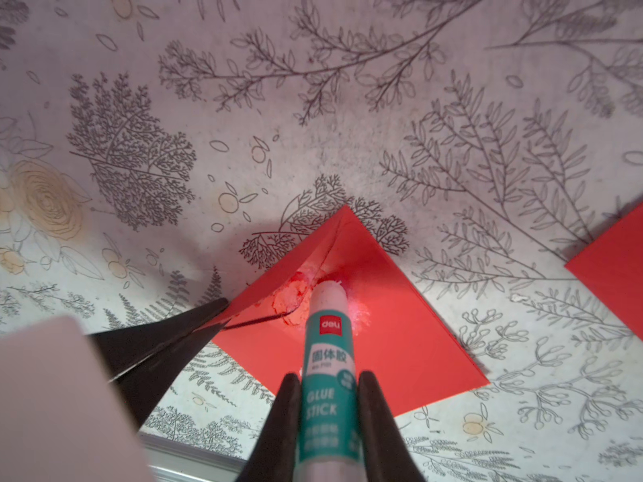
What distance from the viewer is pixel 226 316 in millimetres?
137

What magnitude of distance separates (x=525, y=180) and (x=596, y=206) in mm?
33

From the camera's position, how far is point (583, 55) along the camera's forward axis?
0.284 feet

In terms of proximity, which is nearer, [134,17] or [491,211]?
[134,17]

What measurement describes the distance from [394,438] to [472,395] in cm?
13.0

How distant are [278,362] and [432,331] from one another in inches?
3.57

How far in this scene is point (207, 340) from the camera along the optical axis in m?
0.133

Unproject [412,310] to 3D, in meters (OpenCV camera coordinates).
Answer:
(0.046, 0.033, 0.135)

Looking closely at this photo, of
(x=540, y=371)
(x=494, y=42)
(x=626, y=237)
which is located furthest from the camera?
(x=540, y=371)

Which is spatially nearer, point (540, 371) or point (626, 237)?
point (626, 237)

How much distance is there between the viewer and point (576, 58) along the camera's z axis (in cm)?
8.7

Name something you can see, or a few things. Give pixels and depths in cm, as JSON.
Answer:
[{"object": "glue stick", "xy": [327, 329], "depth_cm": 9.5}, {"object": "desk", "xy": [322, 104], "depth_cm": 10.0}]

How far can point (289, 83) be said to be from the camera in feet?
0.319

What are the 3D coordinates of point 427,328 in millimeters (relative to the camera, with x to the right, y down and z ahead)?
(55, 42, 139)

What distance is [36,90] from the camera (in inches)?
4.12

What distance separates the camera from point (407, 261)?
0.126 meters

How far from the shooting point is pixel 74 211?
129mm

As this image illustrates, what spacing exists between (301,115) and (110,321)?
6.18 inches
